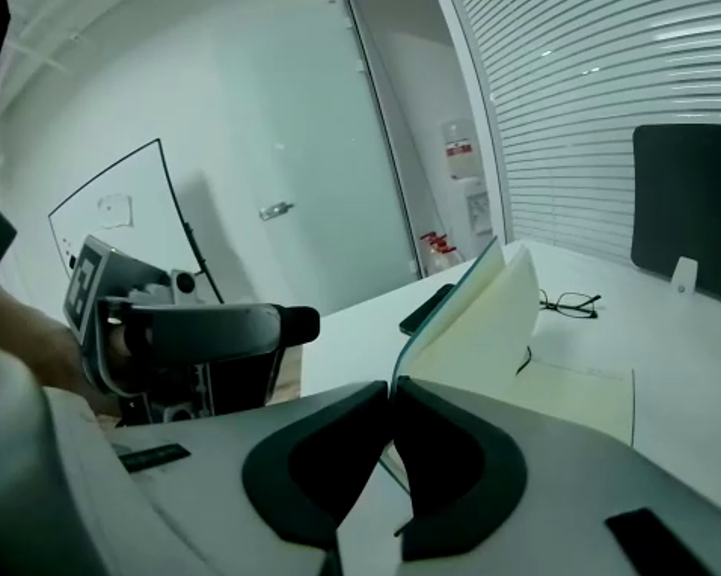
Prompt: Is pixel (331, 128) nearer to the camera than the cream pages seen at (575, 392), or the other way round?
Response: The cream pages seen at (575, 392).

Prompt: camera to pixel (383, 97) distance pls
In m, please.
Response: About 1.202 m.

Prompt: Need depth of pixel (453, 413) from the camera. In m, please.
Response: About 0.073 m.

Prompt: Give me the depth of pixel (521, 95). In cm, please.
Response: About 33.8 cm.

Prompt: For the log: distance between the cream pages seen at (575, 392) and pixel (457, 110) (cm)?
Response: About 209.0 cm.

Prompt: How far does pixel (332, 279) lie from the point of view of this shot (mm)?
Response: About 1533 mm.

